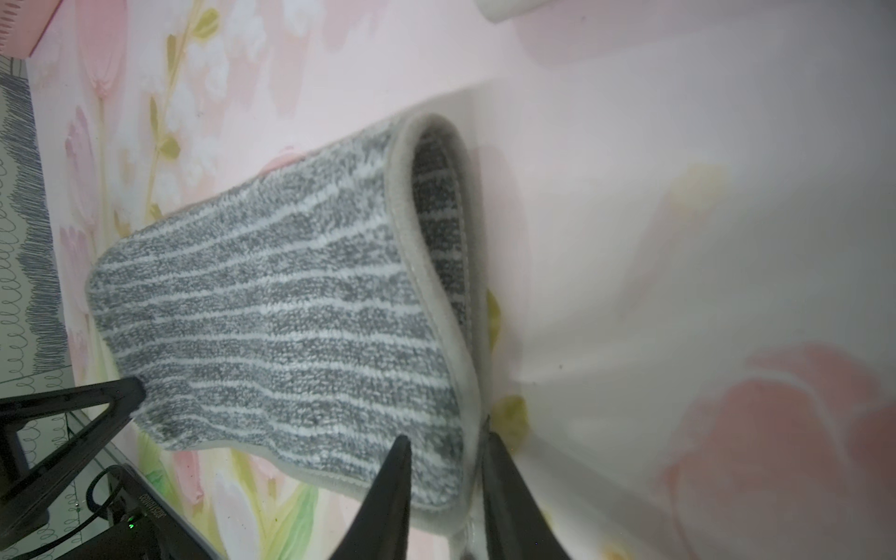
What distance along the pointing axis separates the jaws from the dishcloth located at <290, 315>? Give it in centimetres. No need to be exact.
5 centimetres.

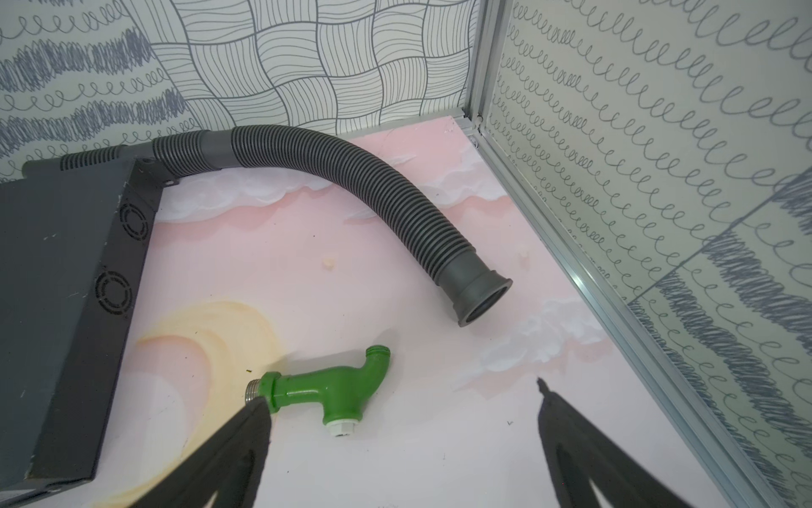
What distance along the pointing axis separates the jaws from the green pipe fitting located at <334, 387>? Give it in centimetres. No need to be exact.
8 centimetres.

